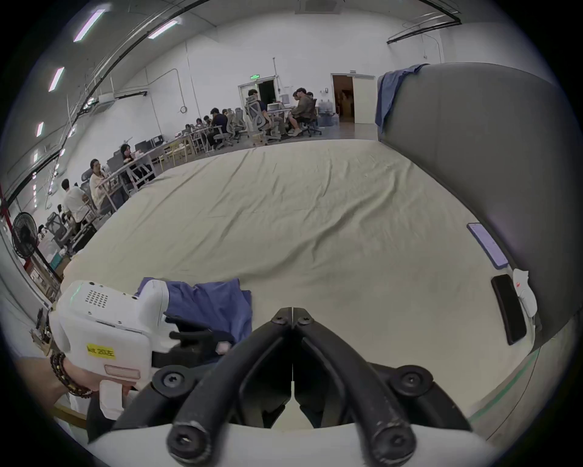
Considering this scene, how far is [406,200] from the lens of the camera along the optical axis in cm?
45.0

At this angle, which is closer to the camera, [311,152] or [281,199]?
[281,199]

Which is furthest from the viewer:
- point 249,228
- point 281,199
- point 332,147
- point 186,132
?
point 186,132

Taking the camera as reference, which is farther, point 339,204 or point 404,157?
point 404,157

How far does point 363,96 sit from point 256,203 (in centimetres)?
736.6

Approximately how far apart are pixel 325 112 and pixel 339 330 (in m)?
6.508

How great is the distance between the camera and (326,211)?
0.453 metres

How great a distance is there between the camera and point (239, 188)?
25.32 inches

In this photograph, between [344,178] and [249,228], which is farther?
[344,178]

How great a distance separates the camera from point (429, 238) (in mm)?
328

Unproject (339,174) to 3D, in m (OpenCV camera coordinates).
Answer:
(0.188, -0.228, 0.627)

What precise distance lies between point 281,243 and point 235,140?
17.724 feet

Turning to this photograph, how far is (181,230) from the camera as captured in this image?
48.4 centimetres

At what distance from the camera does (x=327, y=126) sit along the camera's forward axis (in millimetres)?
5029

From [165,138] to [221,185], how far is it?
9.109m

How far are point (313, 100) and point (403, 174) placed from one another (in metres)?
4.181

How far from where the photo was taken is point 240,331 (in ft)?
0.772

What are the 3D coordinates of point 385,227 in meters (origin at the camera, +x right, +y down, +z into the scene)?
(0.227, -0.015, 0.378)

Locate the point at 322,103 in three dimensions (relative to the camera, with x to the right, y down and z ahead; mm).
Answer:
(1122, -4705, 5024)

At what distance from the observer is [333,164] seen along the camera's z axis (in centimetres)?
71.6

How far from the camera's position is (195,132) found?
4.107 m

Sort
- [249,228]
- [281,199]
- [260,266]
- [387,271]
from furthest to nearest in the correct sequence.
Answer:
[281,199] > [249,228] > [260,266] > [387,271]

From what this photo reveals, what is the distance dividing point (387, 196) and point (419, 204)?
4.19 inches
